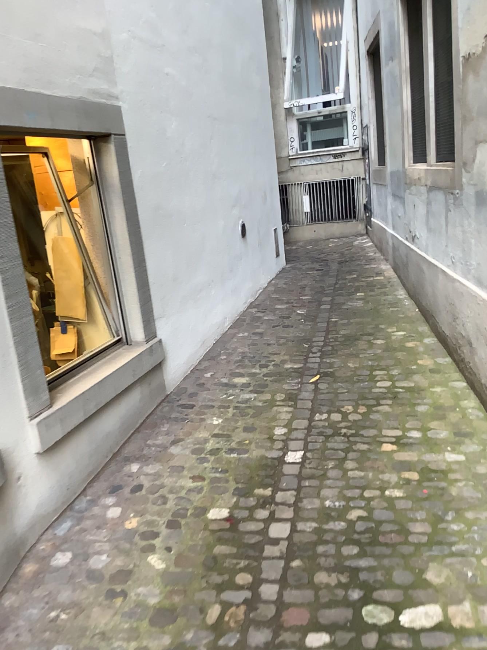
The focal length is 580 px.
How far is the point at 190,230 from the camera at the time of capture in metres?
4.08

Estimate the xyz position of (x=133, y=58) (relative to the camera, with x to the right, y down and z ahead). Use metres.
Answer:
(-0.63, -1.52, 3.30)

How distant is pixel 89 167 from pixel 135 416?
1.40 m

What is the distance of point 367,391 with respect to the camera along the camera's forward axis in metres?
3.34

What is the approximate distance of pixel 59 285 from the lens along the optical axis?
3006mm

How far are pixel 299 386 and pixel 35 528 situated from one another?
170 cm

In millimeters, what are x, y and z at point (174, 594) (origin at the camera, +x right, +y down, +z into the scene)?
(-243, 944, 2056)

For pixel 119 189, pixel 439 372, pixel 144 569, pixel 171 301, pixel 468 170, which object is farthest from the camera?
pixel 171 301

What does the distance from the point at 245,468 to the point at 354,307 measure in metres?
2.35

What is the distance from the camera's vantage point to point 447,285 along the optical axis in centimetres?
345

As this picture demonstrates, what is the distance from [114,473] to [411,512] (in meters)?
1.38

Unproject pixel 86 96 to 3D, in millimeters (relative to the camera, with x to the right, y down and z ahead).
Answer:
(-769, -1120, 2850)

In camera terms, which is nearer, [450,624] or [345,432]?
[450,624]

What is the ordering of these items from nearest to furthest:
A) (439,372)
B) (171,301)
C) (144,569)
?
(144,569), (439,372), (171,301)

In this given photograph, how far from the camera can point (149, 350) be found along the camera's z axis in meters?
3.33

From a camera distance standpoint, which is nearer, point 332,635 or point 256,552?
point 332,635

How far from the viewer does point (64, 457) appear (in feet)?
8.58

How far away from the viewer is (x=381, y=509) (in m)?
2.35

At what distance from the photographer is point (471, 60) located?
2.59 m

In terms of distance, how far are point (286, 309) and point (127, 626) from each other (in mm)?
3267

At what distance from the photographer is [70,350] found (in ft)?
9.77

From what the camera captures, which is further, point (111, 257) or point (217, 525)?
point (111, 257)

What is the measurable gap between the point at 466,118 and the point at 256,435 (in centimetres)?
186
